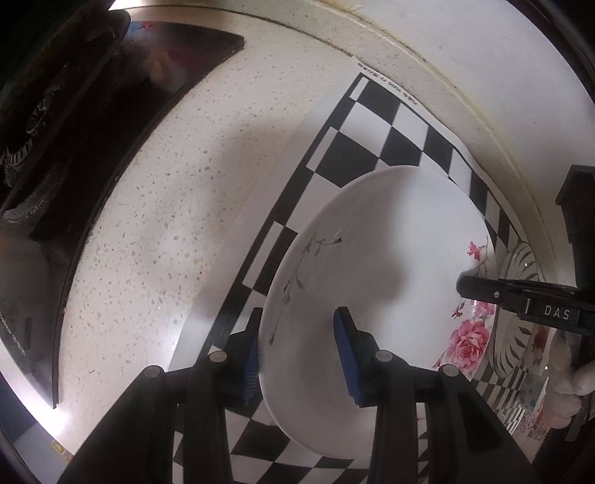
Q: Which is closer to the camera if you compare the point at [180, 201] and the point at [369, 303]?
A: the point at [180, 201]
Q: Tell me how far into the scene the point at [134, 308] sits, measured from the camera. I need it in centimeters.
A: 10.1 centimeters
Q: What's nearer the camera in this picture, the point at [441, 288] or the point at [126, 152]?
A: the point at [126, 152]
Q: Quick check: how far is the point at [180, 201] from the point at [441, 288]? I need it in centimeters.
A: 19.0 centimeters
